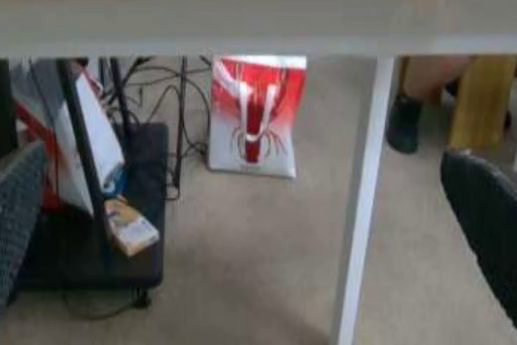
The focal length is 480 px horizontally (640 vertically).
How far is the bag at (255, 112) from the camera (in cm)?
151.5
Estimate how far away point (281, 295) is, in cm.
116.2
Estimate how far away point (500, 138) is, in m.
1.795
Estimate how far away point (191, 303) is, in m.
1.143
